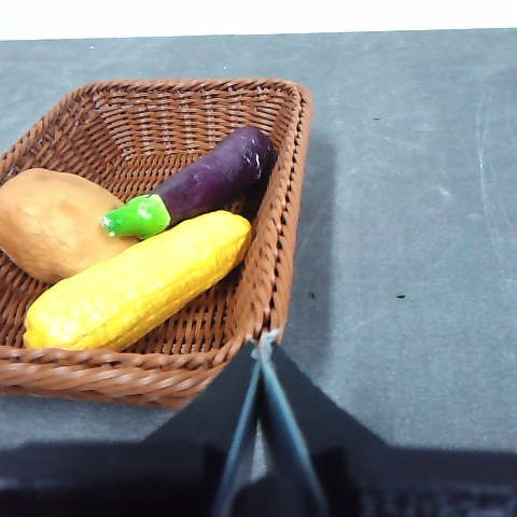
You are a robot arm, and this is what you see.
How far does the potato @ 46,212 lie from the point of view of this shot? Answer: Roughly 9.7 inches from the viewpoint.
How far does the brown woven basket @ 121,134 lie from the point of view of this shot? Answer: Roughly 15.7 inches from the viewpoint.
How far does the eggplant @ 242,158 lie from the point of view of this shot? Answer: Roughly 12.4 inches from the viewpoint.
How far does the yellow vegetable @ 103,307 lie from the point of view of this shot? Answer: Roughly 8.6 inches from the viewpoint.
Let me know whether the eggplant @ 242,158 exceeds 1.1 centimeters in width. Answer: yes
